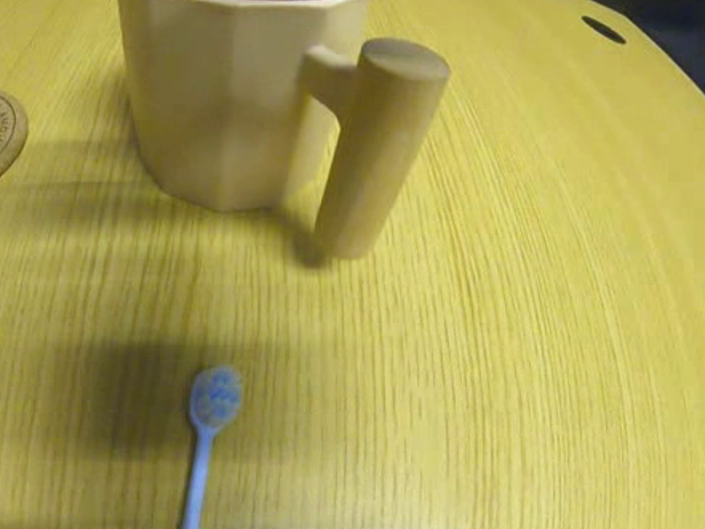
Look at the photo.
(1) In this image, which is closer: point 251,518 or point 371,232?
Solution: Point 251,518.
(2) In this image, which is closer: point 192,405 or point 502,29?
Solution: Point 192,405.
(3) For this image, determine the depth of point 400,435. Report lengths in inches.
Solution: Around 6.3 inches.
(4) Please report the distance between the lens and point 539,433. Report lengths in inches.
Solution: Maybe 6.9 inches.
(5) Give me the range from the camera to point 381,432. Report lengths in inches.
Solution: Estimated at 6.3 inches.
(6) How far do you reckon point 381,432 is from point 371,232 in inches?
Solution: 2.8 inches
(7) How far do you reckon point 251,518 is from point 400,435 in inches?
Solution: Roughly 2.2 inches.
